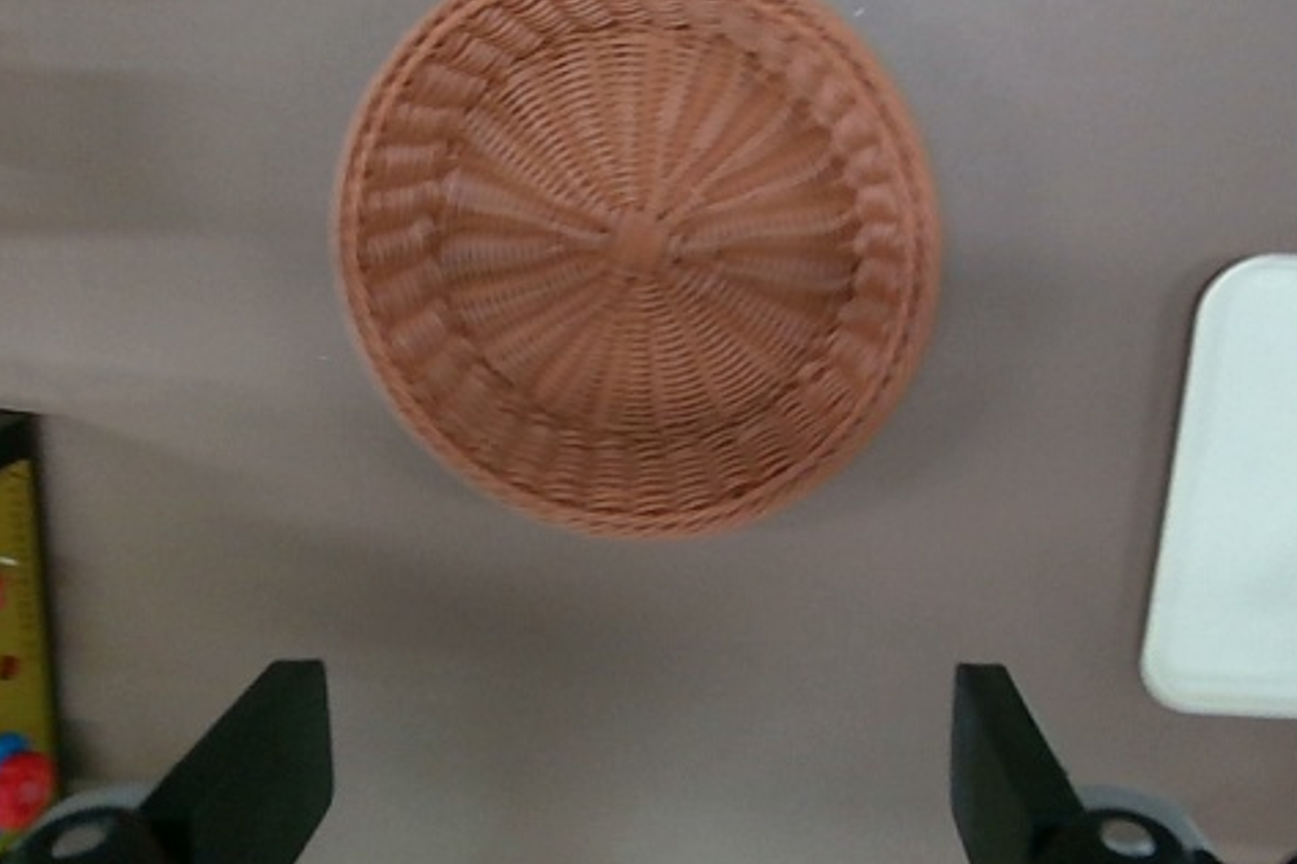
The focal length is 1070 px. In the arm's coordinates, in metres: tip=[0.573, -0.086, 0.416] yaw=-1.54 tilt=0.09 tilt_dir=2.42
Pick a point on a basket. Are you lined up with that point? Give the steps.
Basket: at (634, 234)
Where the gripper would land: (747, 262)
Error right in the image: about -0.059 m
Error up in the image: about 0.015 m
Image right, in the arm's axes = (cos(yaw), sin(yaw)) = (cos(-1.54), sin(-1.54)) = (0.031, -1.000)
Image up, in the arm's axes = (-sin(yaw), cos(yaw)) = (1.000, 0.031)
Move = error right * image right + error up * image up = -0.059 * (0.031, -1.000) + 0.015 * (1.000, 0.031) = (0.013, 0.059) m
New position = tip + move = (0.573, -0.086) + (0.013, 0.059) = (0.586, -0.027) m
Distance to move = sqrt(0.013^2 + 0.059^2) = 0.060 m
Lined up (within 0.02 m)? 0.060 >= 0.02, so no
